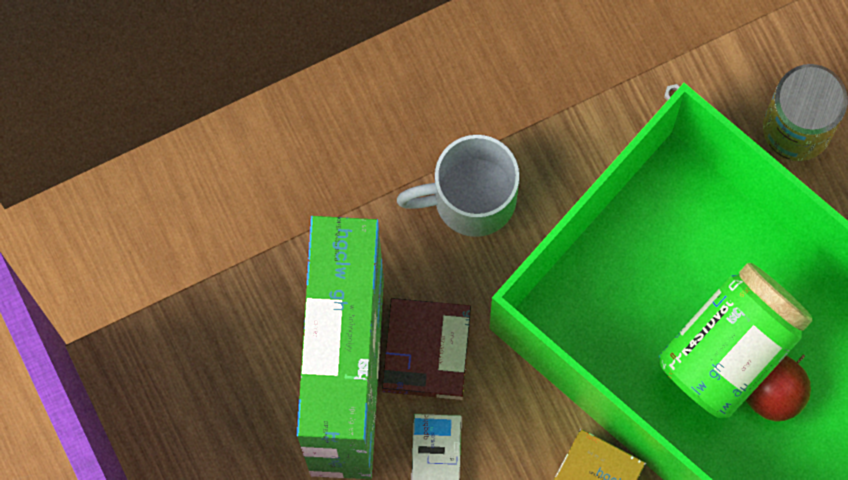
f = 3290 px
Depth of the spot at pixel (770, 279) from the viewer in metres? 2.98 m
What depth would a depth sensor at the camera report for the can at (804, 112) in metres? 2.98 m
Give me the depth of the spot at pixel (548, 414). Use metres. 3.05 m
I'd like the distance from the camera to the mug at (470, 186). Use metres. 3.09 m
